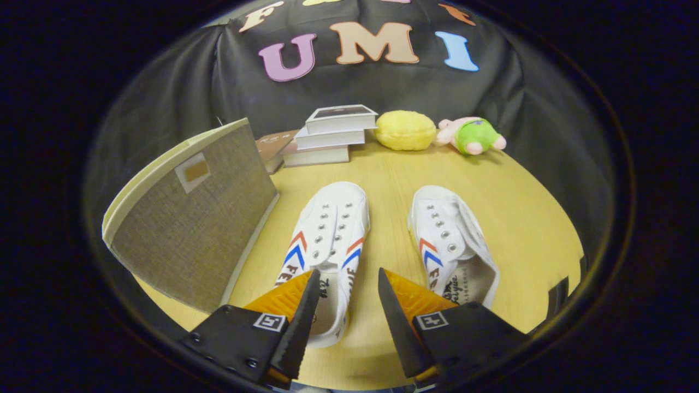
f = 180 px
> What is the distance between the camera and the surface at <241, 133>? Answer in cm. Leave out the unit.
20
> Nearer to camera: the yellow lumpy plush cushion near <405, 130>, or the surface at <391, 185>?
surface at <391, 185>
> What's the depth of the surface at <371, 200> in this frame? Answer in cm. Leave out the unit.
30
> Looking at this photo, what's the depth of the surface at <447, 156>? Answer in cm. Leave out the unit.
42
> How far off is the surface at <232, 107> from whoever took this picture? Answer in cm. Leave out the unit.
68
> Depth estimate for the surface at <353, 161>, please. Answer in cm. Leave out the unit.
43
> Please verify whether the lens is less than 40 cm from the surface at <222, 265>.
yep
